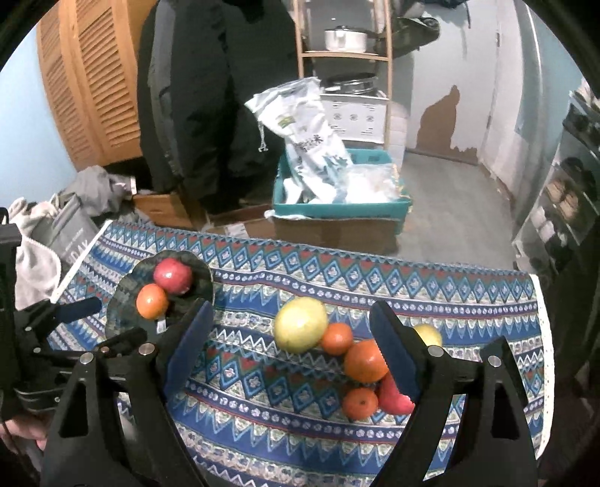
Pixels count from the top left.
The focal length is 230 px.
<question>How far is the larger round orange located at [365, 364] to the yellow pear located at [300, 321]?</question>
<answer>Approximately 99mm.</answer>
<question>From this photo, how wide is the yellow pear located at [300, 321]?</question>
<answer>Best guess: 63mm.</answer>
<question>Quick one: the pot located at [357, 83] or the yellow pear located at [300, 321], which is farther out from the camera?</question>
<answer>Looks like the pot.</answer>
